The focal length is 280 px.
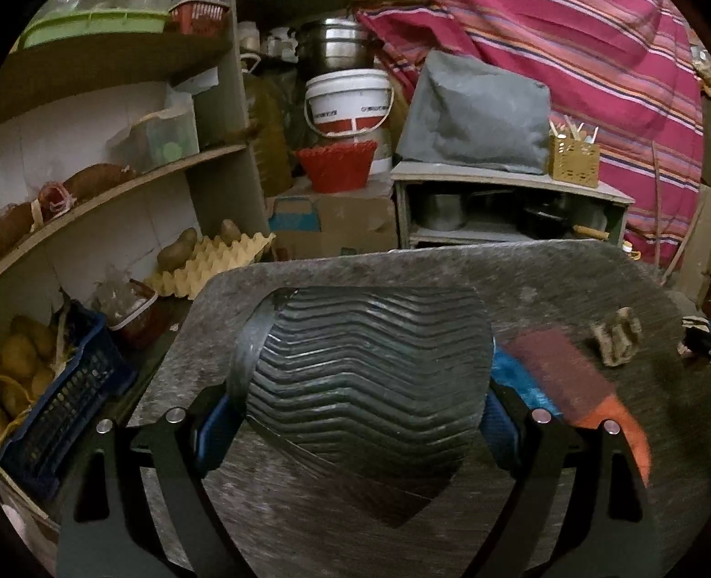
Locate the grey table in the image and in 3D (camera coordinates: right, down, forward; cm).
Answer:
(562,272), at (29.5, -2.3, 32.1)

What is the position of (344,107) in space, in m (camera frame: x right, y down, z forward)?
(-0.036, -0.570, 0.751)

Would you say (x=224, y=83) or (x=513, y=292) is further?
(x=224, y=83)

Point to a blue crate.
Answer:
(62, 404)

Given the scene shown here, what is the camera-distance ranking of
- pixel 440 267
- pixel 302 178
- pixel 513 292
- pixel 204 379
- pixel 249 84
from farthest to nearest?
pixel 302 178 → pixel 249 84 → pixel 440 267 → pixel 513 292 → pixel 204 379

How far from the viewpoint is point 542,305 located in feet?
0.906

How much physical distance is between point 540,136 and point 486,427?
0.839 metres

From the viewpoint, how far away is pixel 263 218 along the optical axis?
711 millimetres

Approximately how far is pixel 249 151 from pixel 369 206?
1.108 feet

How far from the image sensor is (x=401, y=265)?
1.204 ft

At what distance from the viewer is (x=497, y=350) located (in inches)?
7.70

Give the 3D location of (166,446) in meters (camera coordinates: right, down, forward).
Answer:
(-0.051, 0.043, 0.054)

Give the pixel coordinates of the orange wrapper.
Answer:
[630, 431]

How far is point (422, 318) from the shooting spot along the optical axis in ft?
0.286

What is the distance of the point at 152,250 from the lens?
1.988 ft

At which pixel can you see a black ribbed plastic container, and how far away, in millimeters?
[367, 358], 79 millimeters

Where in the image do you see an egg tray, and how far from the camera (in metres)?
[207,263], 0.630 metres

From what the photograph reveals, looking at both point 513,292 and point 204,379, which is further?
point 513,292

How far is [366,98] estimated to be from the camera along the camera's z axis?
73.9 cm

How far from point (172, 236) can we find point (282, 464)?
74.2cm

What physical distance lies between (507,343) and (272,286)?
0.292 metres

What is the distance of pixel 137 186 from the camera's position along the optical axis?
0.345 metres
